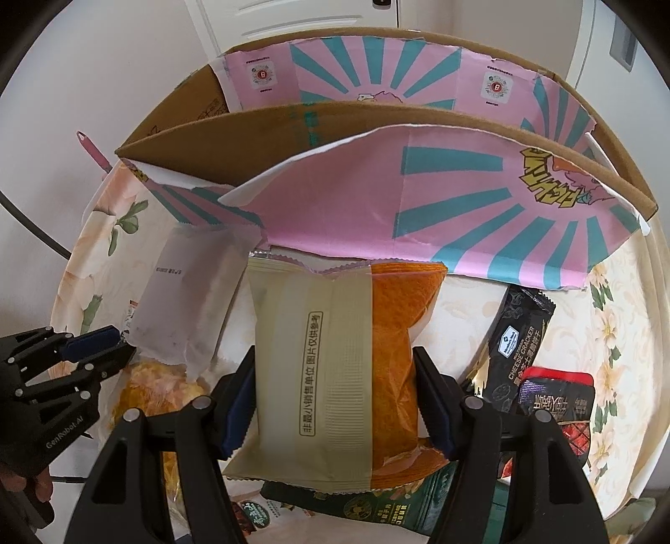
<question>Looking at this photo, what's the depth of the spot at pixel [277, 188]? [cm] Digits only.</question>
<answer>10.2</answer>
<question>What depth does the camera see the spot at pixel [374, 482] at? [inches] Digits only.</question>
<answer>2.6</answer>
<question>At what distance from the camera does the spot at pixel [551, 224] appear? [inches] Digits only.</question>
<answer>3.4</answer>
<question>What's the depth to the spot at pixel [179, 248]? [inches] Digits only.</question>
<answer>5.6</answer>
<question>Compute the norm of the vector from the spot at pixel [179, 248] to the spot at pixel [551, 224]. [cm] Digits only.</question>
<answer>21.1</answer>
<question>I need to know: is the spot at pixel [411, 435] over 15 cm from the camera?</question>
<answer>nope</answer>
